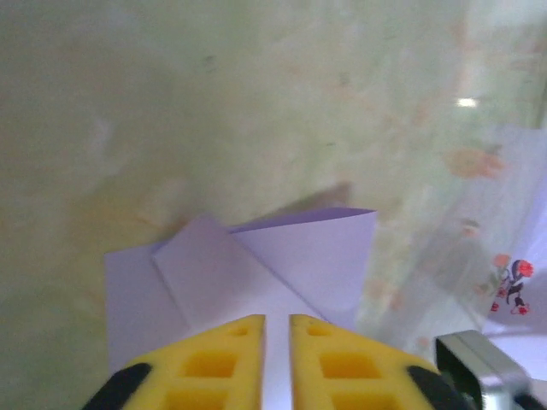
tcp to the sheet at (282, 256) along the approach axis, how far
Approximately 0.9 cm.
